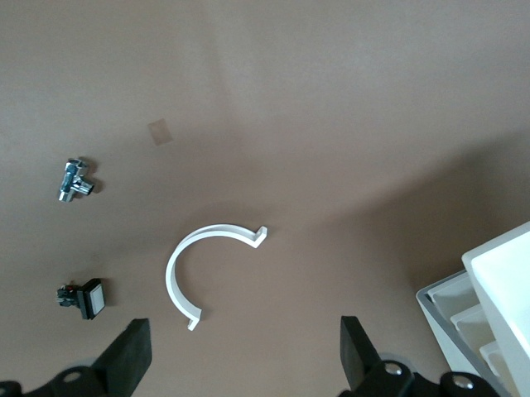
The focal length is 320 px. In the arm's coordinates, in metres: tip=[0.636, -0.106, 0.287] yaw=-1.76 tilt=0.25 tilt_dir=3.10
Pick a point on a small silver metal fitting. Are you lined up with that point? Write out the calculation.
Small silver metal fitting: pixel (75, 179)
Going straight down, the gripper lands at: (251, 177)
Gap right in the image ≈ -0.229 m
Gap up in the image ≈ 0.010 m
Image right, in the arm's axes = (cos(yaw), sin(yaw)) = (cos(-1.76), sin(-1.76)) = (-0.188, -0.982)
Image up, in the arm's axes = (-sin(yaw), cos(yaw)) = (0.982, -0.188)
Move = gap right · image right + gap up · image up = -0.229 · (-0.188, -0.982) + 0.010 · (0.982, -0.188) = (0.053, 0.223) m
New position = tip + move = (0.636, -0.106) + (0.053, 0.223) = (0.689, 0.117) m
Length of the move = √(0.053² + 0.223²) = 0.229 m
Lined up (within 0.02 m)? 0.229 ≥ 0.02, so no
